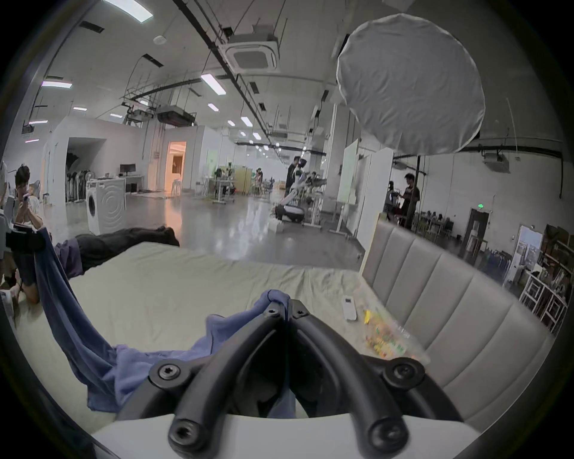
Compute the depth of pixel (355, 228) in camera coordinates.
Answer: 3.42 m
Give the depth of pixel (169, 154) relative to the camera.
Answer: 5.78 m
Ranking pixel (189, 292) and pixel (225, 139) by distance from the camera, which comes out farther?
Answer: pixel (225, 139)
